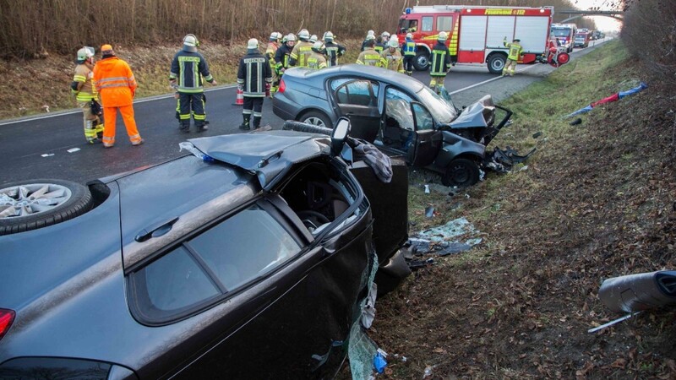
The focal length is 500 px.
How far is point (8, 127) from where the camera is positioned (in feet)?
32.5

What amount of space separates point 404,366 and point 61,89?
42.5 feet

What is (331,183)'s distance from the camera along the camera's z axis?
3555 millimetres

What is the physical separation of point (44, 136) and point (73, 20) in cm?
739

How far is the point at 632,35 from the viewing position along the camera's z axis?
574 inches

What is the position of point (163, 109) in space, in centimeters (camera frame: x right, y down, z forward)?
(-412, -190, 1191)

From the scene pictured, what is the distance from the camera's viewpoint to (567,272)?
152 inches

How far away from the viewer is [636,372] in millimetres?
2742

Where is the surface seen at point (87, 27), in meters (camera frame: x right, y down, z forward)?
(-7.66, -4.97, 15.43)

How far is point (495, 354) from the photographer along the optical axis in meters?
3.34

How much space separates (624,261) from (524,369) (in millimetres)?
1202

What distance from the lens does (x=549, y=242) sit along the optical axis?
445cm

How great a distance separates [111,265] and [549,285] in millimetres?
3095

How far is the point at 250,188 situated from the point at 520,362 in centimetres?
202

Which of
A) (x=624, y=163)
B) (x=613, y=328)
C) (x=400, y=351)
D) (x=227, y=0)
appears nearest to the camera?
(x=613, y=328)

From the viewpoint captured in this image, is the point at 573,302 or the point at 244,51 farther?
the point at 244,51

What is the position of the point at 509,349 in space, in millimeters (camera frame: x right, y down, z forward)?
(1139, 1055, 3344)

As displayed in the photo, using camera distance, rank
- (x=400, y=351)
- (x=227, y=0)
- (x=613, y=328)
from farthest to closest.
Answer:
(x=227, y=0)
(x=400, y=351)
(x=613, y=328)

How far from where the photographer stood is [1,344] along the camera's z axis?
1759 mm

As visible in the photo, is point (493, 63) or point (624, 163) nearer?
point (624, 163)

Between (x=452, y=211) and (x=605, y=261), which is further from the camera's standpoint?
(x=452, y=211)

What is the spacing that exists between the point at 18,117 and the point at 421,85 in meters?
8.88

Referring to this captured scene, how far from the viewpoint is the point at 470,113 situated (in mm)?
7594
